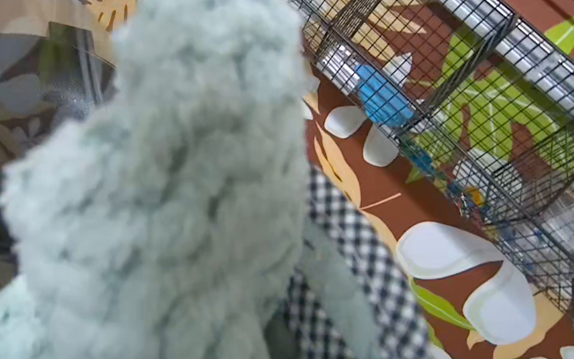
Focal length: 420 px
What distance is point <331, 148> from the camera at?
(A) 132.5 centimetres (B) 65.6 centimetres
B
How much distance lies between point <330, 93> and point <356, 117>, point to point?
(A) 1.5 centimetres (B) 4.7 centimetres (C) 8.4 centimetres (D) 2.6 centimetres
B
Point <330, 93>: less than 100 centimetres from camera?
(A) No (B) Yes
B
